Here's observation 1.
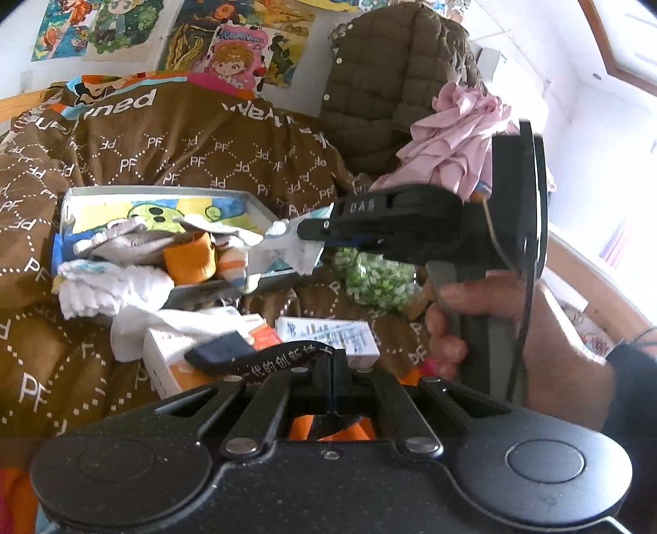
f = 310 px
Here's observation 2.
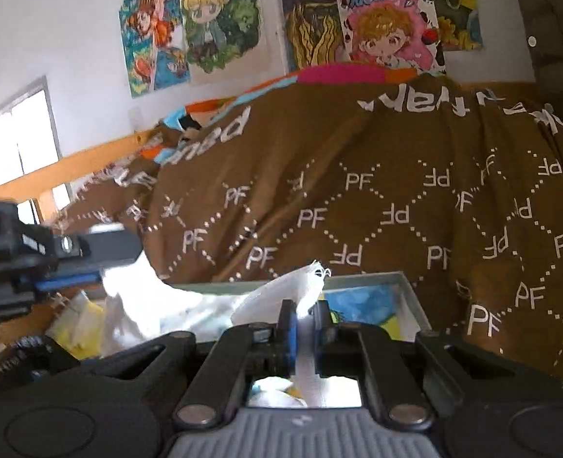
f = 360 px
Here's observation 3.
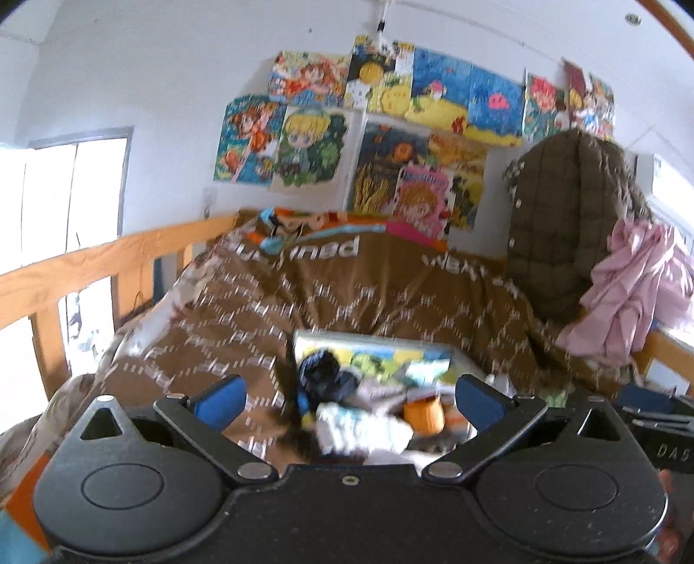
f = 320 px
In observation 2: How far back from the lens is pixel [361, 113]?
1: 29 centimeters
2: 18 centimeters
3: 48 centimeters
3

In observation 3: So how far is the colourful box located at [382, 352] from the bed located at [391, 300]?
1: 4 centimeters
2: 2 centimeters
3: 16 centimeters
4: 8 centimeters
3

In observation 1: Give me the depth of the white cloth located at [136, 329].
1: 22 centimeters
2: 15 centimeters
1

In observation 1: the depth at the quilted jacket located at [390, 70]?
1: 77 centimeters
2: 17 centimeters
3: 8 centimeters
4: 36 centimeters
1

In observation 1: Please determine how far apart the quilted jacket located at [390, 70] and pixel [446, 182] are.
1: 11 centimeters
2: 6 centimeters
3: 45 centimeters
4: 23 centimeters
3

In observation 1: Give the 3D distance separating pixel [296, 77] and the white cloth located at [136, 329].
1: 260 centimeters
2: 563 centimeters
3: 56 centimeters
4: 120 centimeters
4

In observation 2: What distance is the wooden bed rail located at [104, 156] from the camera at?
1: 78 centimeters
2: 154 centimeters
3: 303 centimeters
1

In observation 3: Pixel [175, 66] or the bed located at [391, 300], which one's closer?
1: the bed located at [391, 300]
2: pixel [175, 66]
1

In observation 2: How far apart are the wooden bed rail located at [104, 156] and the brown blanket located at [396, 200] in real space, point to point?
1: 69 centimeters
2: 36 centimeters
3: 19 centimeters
1

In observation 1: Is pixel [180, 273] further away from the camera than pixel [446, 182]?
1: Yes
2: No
2

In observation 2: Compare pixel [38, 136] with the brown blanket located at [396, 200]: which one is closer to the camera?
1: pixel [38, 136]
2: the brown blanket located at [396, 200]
2

